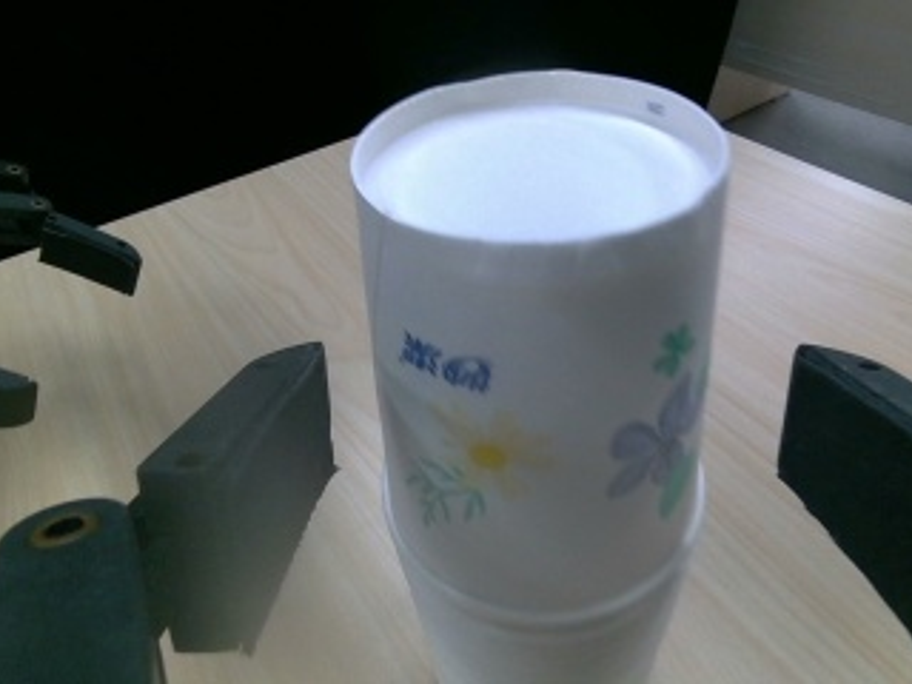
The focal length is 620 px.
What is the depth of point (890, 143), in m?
1.55
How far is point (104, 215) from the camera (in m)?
0.71
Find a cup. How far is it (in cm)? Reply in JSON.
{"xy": [540, 178], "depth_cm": 9.5}
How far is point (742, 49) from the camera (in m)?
1.62
